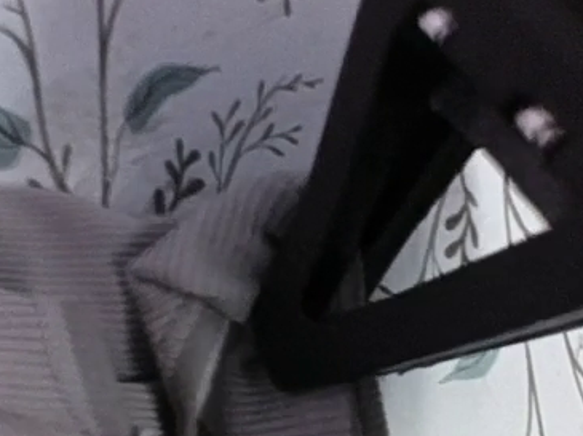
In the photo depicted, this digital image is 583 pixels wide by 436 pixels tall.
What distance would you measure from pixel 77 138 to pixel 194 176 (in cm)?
2.9

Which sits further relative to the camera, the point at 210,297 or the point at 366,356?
the point at 210,297

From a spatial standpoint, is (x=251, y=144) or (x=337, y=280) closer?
(x=337, y=280)

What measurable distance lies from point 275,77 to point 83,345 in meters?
0.08

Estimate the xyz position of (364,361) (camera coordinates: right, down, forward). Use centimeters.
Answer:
(1.1, 2.2, 8.0)

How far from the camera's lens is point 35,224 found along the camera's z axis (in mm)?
102

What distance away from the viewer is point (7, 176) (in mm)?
110

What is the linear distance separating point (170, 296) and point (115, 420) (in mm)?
26

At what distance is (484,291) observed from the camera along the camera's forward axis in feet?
0.21

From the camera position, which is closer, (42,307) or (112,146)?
(42,307)

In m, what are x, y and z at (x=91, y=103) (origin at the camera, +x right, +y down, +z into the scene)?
(-0.047, -0.027, 0.120)

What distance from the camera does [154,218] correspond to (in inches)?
4.65

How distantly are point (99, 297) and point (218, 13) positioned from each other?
0.08m

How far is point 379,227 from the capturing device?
0.325ft

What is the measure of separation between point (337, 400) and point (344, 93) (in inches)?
2.19

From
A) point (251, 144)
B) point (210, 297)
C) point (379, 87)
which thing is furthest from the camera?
point (251, 144)

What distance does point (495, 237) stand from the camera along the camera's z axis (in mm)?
146

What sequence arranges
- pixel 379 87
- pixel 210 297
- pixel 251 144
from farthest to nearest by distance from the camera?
pixel 251 144, pixel 210 297, pixel 379 87

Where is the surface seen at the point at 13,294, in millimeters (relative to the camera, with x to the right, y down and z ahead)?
(-52, 13, 93)

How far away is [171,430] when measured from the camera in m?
0.10

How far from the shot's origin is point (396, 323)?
7.5 cm

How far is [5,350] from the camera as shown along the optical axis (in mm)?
88

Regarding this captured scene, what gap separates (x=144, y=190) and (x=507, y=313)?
0.278 feet
